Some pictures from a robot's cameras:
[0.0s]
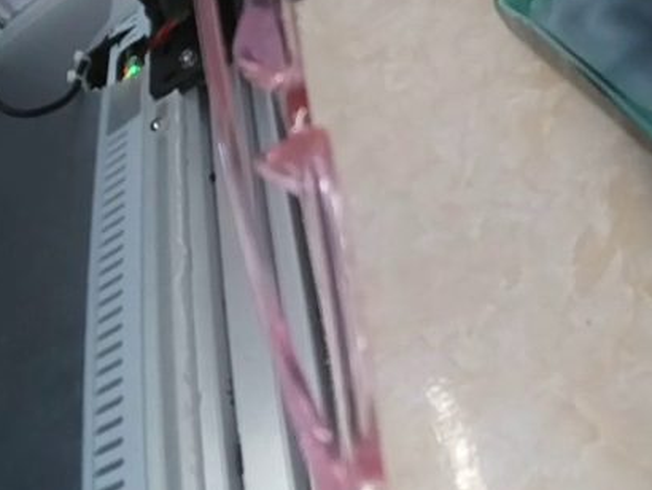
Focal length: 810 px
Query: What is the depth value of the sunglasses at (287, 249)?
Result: Approx. 37.2 cm
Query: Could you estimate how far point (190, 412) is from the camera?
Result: Approx. 34.8 cm
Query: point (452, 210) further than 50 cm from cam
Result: No
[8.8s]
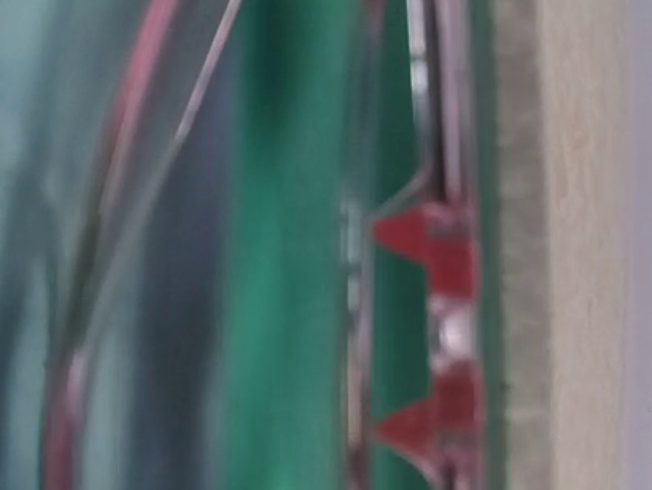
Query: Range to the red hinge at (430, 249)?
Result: Approx. 7.6 cm
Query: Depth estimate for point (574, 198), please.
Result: Approx. 45.0 cm
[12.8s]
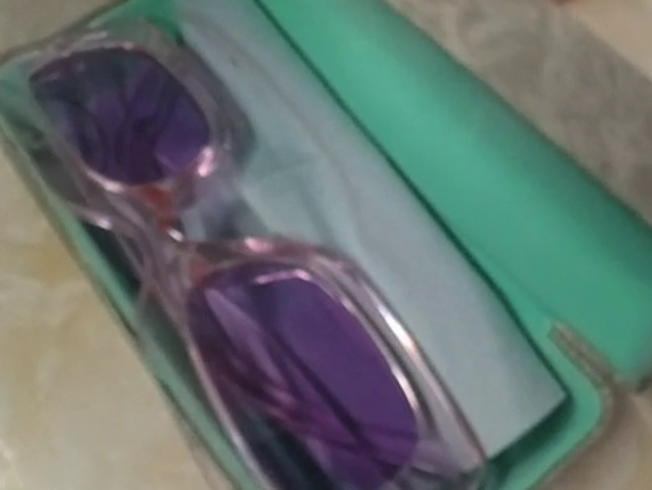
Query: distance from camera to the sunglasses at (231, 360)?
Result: Approx. 14.9 cm
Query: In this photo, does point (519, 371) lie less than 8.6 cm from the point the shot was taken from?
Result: No
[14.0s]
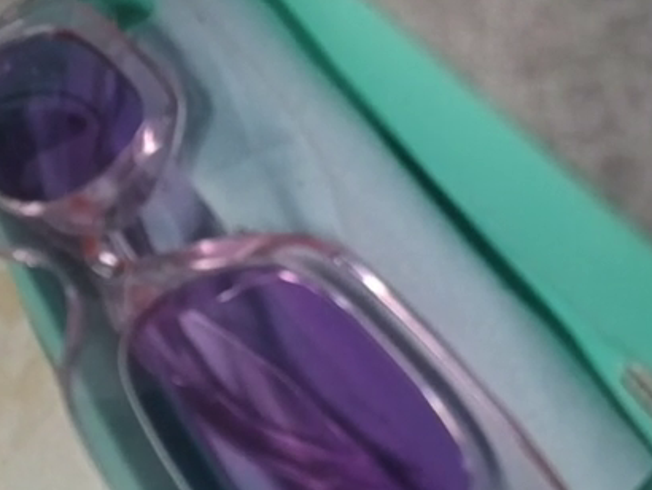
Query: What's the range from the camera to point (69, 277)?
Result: Approx. 11.7 cm
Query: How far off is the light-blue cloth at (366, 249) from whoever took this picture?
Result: Approx. 11.3 cm
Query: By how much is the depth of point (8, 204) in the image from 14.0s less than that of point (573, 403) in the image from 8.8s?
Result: 31.4 cm
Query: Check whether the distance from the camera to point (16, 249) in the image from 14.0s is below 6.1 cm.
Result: No
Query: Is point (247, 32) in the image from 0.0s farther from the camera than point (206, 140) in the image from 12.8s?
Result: No
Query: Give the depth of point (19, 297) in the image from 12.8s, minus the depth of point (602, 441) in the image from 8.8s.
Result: -31.7 cm
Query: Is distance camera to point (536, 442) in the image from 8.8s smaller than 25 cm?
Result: Yes
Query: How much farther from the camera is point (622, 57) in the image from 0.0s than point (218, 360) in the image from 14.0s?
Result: 19.6 cm
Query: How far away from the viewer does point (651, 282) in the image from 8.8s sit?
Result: Approx. 59.9 cm
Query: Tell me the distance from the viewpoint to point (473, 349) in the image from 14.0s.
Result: Approx. 10.3 cm
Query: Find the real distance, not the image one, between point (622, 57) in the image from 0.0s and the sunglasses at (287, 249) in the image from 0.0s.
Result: Approx. 17.0 cm
